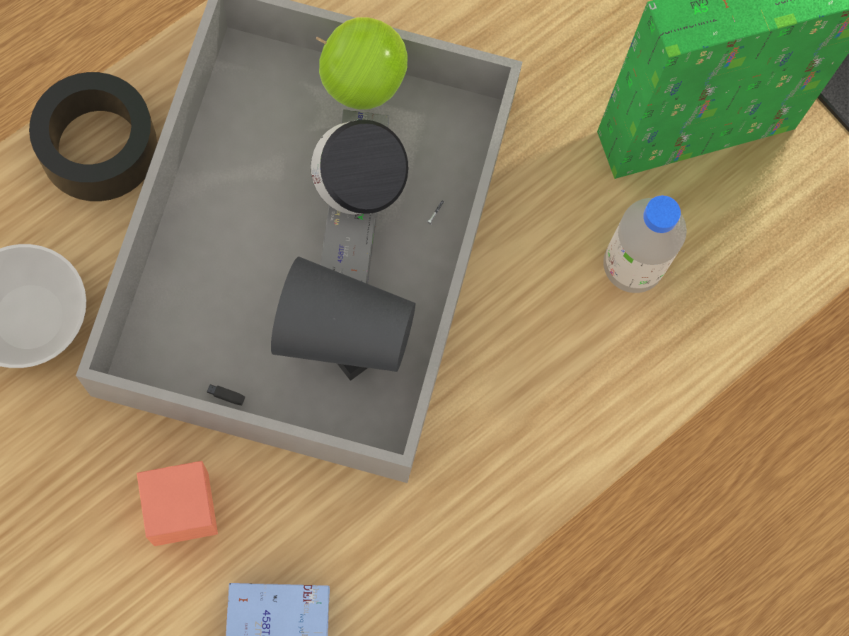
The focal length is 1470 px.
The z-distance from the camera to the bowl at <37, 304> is 1.36 m.
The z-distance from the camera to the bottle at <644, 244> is 1.29 m.
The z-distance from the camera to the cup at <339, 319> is 1.25 m.
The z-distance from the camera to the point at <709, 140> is 1.40 m.
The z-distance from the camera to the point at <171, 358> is 1.35 m.
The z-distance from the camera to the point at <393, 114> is 1.43 m.
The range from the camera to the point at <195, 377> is 1.35 m.
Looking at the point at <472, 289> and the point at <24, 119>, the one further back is the point at <24, 119>.
